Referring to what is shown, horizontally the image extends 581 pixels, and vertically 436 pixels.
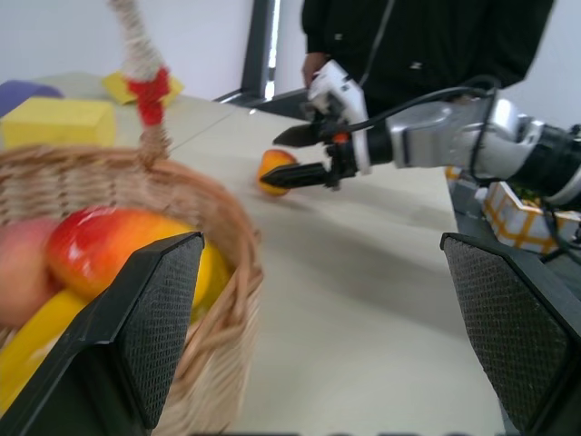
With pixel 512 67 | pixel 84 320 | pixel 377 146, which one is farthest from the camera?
pixel 512 67

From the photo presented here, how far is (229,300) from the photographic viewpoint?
14.9 cm

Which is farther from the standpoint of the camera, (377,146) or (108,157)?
(377,146)

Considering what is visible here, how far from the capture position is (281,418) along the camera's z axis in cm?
20.4

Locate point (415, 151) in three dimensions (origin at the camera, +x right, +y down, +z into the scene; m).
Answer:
(0.116, -0.064, 0.333)

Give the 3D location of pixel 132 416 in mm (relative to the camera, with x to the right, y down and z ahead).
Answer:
(-29, 36, 64)

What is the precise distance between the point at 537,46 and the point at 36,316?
105.7 cm

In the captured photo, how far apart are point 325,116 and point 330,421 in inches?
11.60

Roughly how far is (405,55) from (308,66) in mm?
240

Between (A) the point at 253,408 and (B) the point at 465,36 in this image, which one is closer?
(A) the point at 253,408

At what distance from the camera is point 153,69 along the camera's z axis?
0.657 feet

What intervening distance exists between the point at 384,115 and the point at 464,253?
0.905 feet

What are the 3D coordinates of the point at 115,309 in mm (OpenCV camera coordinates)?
(-31, 16, 62)

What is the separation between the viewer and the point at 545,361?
0.062 m

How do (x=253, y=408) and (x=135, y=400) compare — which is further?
(x=253, y=408)

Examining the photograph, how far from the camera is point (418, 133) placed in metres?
0.322

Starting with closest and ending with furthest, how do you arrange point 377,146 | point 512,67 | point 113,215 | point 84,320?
point 84,320, point 113,215, point 377,146, point 512,67

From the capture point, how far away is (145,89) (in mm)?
206

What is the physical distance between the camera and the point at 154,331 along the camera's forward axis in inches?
2.74

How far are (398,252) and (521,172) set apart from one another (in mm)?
133

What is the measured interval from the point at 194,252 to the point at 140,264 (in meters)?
0.025

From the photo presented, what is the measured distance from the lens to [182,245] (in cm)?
8.8

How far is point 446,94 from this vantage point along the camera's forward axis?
330 millimetres
